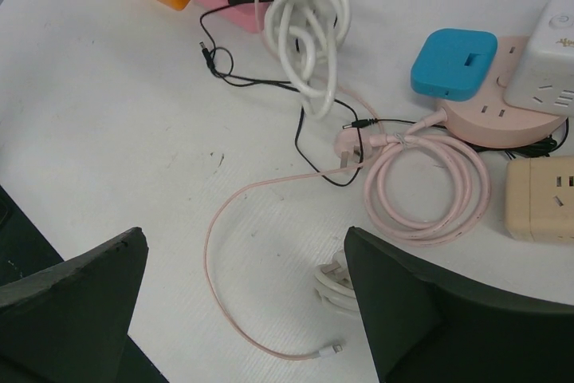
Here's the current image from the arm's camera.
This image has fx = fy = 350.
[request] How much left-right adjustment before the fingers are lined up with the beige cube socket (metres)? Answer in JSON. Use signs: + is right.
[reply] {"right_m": 0.211}
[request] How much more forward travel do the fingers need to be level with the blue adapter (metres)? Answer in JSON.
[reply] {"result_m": 0.184}
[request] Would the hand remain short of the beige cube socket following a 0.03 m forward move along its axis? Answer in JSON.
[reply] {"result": true}
